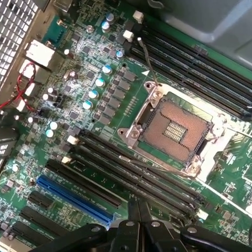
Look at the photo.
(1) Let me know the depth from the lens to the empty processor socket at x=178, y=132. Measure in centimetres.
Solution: around 22 centimetres
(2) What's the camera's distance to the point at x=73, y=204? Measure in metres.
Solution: around 0.21 metres
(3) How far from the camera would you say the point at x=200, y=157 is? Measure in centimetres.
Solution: around 21 centimetres
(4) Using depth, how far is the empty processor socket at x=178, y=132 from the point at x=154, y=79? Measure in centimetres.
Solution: around 6 centimetres
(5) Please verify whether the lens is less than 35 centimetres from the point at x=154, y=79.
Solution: yes
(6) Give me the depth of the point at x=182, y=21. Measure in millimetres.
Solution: around 202 millimetres
